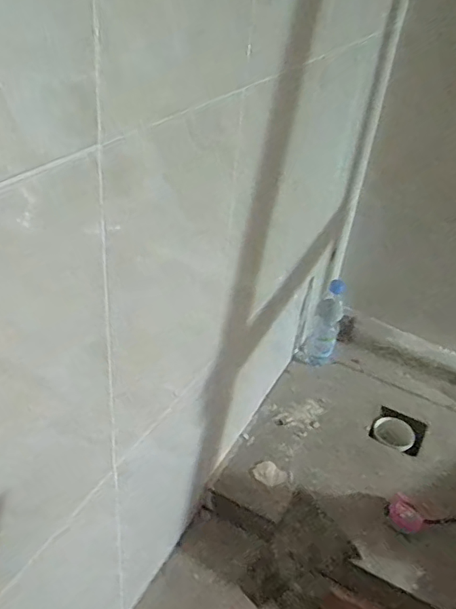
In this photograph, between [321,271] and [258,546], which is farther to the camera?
[321,271]

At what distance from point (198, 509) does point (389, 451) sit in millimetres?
443

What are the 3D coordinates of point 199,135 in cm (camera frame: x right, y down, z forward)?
(-3.0, -17.5, 56.9)

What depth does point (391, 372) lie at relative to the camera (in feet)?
4.474

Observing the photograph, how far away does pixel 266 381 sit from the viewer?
1.192 meters

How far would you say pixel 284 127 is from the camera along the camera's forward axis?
2.537 feet

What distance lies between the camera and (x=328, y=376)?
129.4 cm

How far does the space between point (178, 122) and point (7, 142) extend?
0.209 meters

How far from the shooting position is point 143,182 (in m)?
0.512

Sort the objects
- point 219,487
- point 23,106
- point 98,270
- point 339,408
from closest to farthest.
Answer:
point 23,106, point 98,270, point 219,487, point 339,408

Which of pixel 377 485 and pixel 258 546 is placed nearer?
pixel 258 546

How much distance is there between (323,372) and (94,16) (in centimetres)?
103.3

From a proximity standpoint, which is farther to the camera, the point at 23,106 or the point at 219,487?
the point at 219,487

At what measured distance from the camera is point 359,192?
1321mm

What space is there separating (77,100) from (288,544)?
867mm

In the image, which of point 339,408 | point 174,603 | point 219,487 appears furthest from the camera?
point 339,408

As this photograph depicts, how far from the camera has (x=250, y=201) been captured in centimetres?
74.9

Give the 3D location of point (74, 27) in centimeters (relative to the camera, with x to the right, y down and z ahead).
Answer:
(-10.4, -18.8, 37.4)

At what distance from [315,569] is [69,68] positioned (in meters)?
0.903

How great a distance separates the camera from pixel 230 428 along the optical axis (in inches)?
41.81

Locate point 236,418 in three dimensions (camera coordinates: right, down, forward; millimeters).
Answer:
(17, 229, 1084)

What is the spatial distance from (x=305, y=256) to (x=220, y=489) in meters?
0.504

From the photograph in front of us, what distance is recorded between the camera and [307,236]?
1.096 meters
